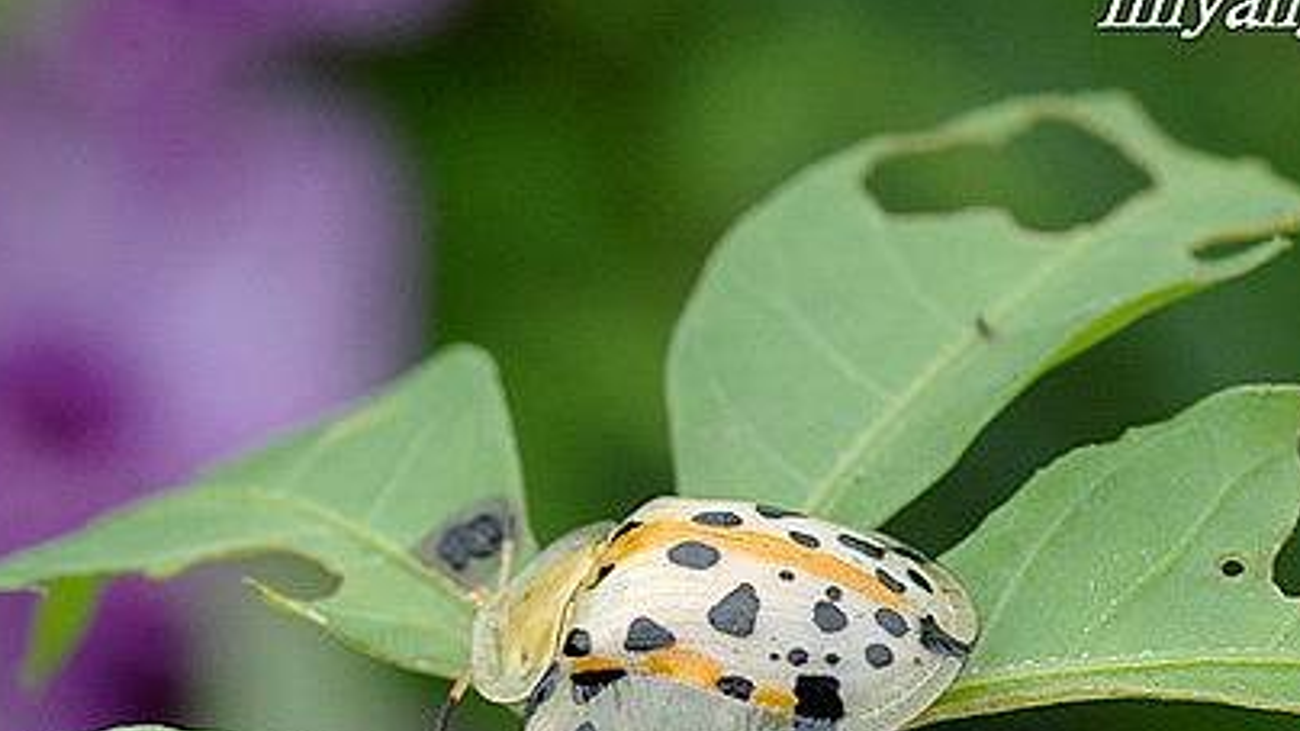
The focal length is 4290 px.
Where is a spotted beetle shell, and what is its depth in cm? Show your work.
Position in the image: (732, 648)
Opposite edges: (481, 681), (970, 610)
Size in the image = √((970 − 481)² + (681 − 610)²) = 494 px
Physical size ≈ 1.3 cm
Depth = focal length × physical size / size in the image = 4290 × 1.3 / 494 = 11.3 cm
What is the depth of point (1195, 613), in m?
0.113
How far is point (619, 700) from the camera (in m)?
0.115
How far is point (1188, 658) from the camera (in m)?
0.112
